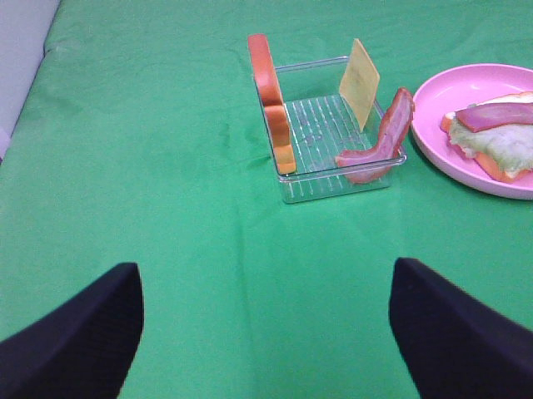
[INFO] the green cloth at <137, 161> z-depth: 50.6 cm.
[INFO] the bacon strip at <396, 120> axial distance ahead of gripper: 31.6 cm.
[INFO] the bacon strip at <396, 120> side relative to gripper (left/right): Right.
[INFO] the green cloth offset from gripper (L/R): Left 15.1 cm.
